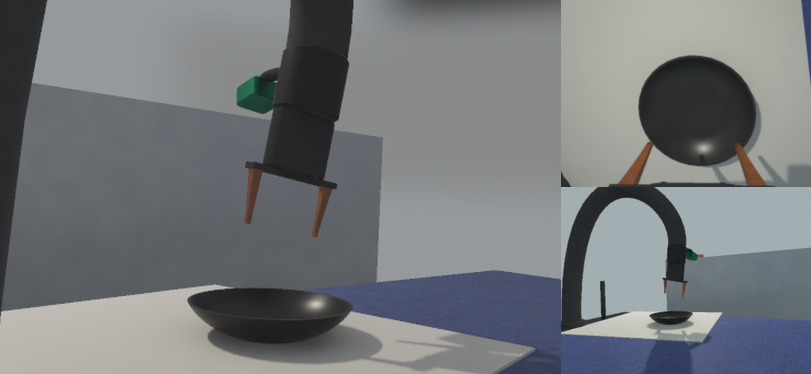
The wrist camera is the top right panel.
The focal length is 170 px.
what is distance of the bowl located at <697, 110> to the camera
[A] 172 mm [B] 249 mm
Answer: [B] 249 mm
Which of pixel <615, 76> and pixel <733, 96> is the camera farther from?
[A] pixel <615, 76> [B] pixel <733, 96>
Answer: [A] pixel <615, 76>
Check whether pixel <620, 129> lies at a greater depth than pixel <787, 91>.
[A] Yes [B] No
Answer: [A] Yes
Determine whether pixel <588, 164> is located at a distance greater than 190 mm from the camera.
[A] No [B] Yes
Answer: [B] Yes
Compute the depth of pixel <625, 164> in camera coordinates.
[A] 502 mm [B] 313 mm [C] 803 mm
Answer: [B] 313 mm
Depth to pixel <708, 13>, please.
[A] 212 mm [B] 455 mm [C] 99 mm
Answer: [A] 212 mm
